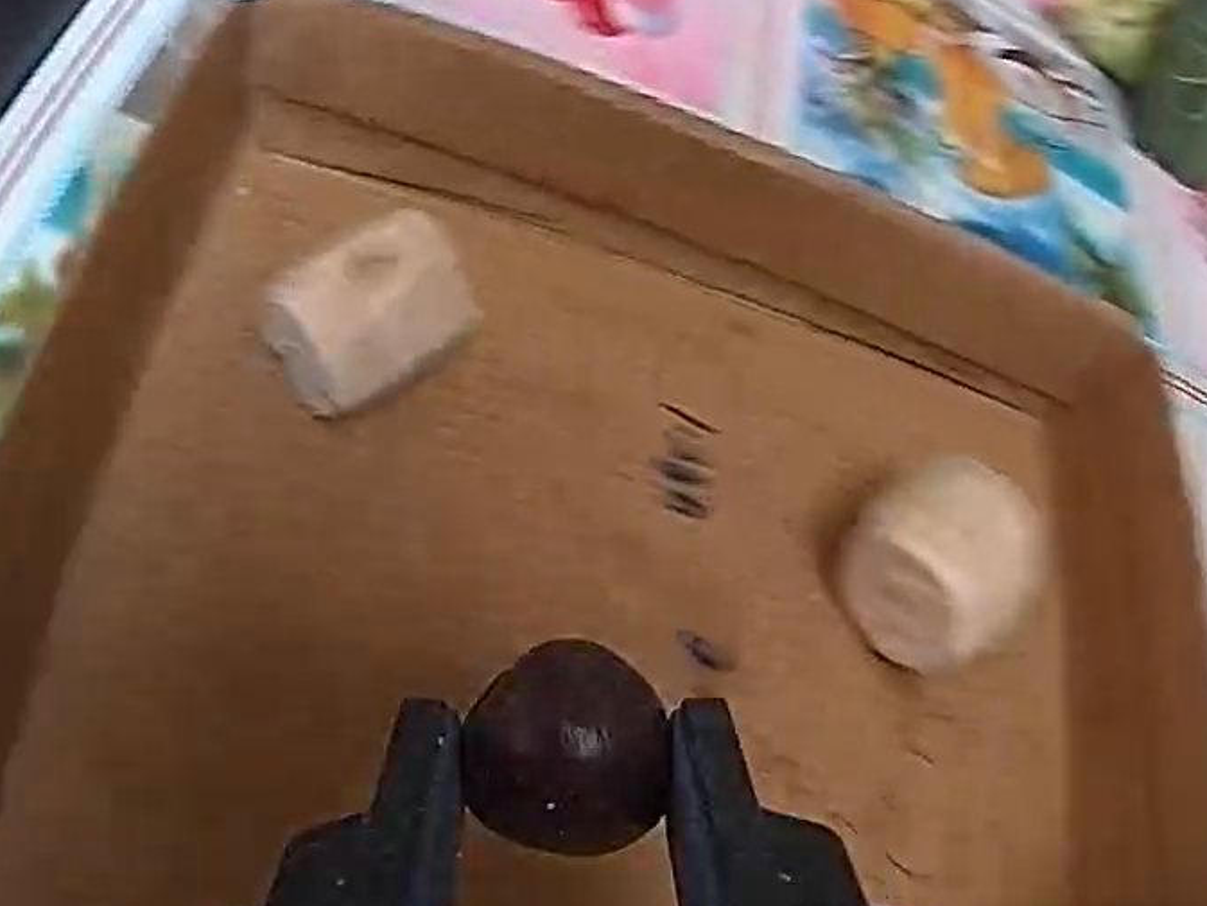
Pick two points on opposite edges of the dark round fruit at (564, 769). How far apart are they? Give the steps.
Actual size ≈ 2.5 cm
Opposite edges: (562, 858), (569, 637)
Apparent size = √((569 − 562)² + (858 − 637)²) = 221 px
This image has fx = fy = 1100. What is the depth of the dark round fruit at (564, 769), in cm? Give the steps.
Depth = focal length × actual size / apparent size = 1100 × 2.5 / 221 = 12.4 cm
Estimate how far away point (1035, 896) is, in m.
0.188
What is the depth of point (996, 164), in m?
0.298
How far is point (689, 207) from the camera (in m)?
0.212
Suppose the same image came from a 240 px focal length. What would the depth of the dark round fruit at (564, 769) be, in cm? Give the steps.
Depth = focal length × actual size / apparent size = 240 × 2.5 / 221 = 2.7 cm
